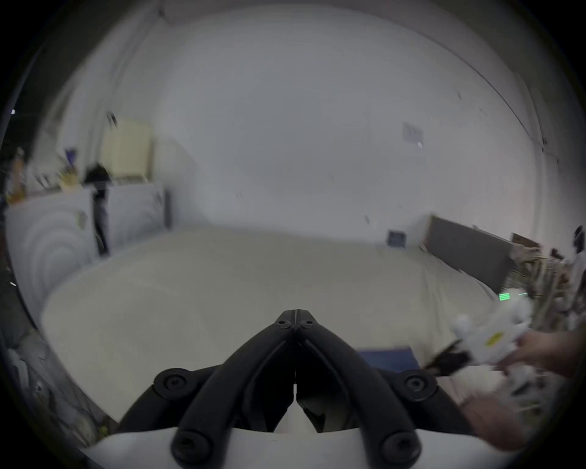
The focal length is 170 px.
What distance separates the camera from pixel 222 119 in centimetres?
108.2

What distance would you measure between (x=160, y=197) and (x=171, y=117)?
77.1cm

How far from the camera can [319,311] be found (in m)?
0.464

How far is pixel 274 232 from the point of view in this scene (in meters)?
1.277

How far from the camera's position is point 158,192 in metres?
1.008

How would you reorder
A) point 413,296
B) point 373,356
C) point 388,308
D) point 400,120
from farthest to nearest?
point 400,120 > point 413,296 > point 388,308 > point 373,356

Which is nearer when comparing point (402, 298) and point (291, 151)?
point (402, 298)

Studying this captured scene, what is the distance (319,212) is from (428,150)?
1123 millimetres

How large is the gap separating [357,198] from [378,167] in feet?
0.971

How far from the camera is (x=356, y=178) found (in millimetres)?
1169

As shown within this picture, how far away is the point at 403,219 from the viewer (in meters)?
1.229

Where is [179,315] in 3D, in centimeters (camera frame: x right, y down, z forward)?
(-29.0, 20.5, 35.3)

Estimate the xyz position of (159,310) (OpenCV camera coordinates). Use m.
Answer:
(-0.353, 0.200, 0.343)

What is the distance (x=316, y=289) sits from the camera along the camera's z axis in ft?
1.879

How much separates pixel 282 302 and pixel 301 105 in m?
1.280

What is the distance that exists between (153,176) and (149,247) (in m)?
0.962

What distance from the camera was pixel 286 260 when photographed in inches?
30.74

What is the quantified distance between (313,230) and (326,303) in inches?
31.67

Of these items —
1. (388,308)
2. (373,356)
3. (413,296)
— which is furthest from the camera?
(413,296)

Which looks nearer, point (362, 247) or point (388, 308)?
point (388, 308)

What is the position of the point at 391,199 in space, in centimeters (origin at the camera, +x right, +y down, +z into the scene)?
(75.9, -27.5, 119.4)

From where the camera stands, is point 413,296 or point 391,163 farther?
point 391,163

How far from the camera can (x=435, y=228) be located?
3.540ft
